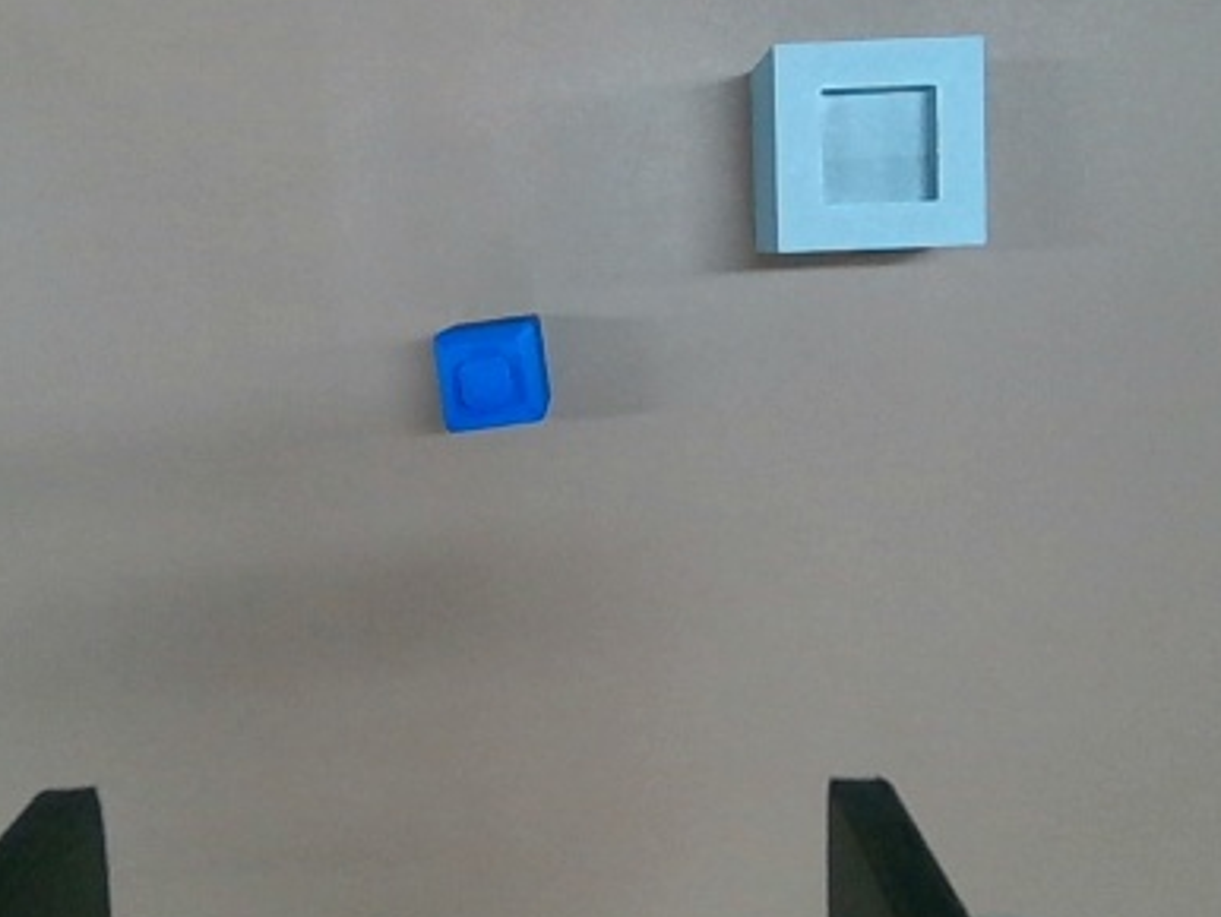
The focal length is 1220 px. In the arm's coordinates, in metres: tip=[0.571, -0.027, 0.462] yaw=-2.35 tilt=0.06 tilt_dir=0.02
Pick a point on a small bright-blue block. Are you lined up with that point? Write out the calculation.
Small bright-blue block: at (488, 362)
Going straight down, the gripper lands at: (581, 382)
Gap right in the image: about -0.039 m
Gap up in the image: about 0.017 m
Image right, in the arm's axes = (cos(yaw), sin(yaw)) = (cos(-2.35), sin(-2.35)) = (-0.703, -0.711)
Image up, in the arm's axes = (-sin(yaw), cos(yaw)) = (0.711, -0.703)
Move = gap right * image right + gap up * image up = -0.039 * (-0.703, -0.711) + 0.017 * (0.711, -0.703) = (0.040, 0.016) m
New position = tip + move = (0.571, -0.027) + (0.040, 0.016) = (0.611, -0.011) m
Distance to move = sqrt(0.040^2 + 0.016^2) = 0.043 m
Lined up (within 0.02 m)? 0.043 >= 0.02, so no
